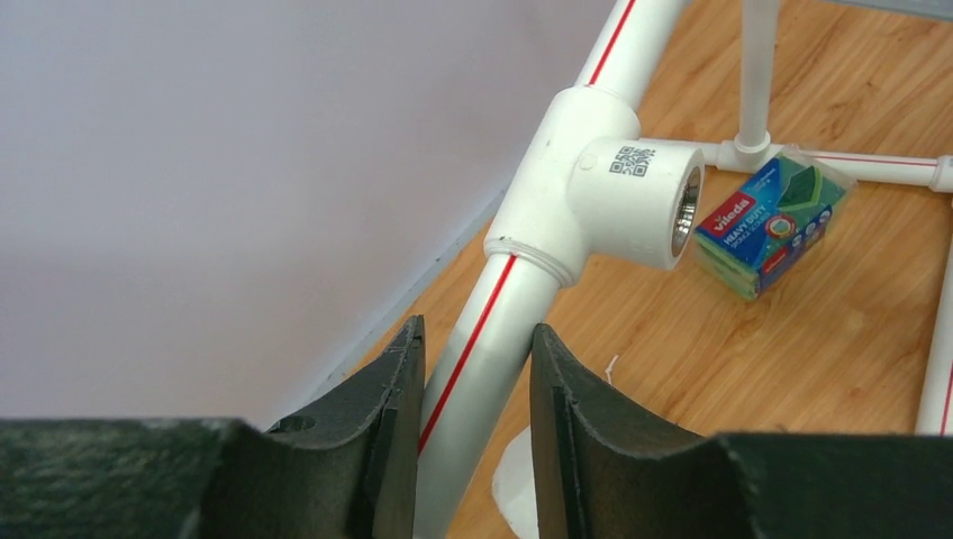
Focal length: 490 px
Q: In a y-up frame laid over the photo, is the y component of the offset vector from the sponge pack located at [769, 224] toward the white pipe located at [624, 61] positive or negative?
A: Positive.
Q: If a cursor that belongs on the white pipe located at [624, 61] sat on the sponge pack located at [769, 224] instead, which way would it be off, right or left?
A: Right.
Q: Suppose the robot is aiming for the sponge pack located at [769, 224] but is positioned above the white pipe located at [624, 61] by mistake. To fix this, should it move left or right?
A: Right.
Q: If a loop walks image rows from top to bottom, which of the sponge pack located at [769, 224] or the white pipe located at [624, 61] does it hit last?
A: The sponge pack.
